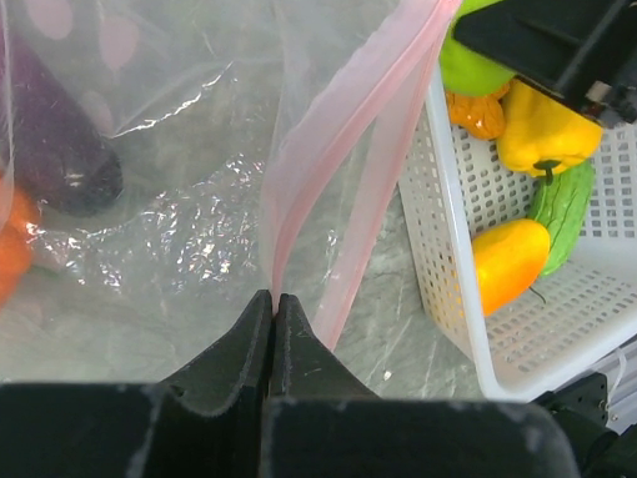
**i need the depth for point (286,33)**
Close to 33.3cm.

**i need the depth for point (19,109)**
Close to 26.9cm.

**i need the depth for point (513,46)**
Close to 26.8cm.

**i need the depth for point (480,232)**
Close to 45.1cm.

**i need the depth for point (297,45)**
Close to 33.5cm.

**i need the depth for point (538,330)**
Close to 41.2cm.

